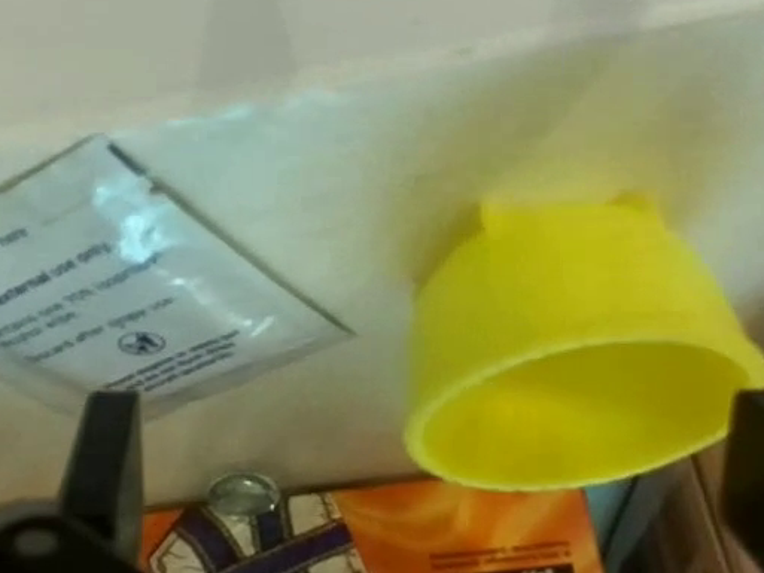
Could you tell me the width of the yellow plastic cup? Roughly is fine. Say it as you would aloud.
five centimetres

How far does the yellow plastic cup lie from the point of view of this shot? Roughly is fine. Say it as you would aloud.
twenty centimetres

